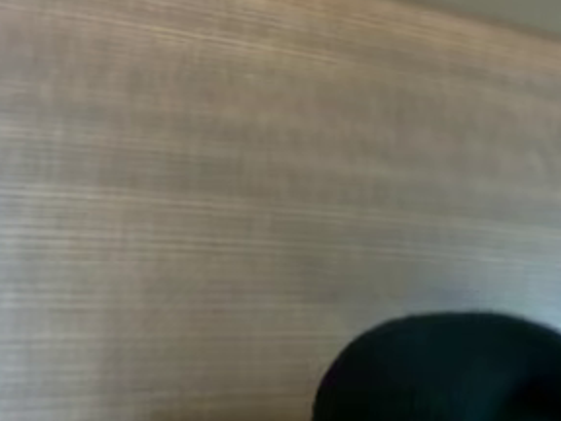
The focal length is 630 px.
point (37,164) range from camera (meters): 0.22
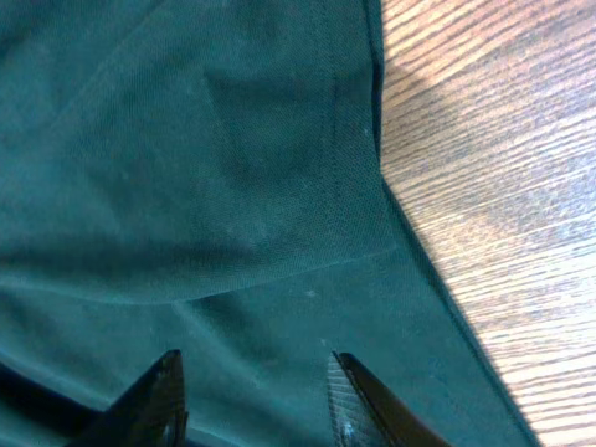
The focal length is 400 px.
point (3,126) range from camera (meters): 0.18
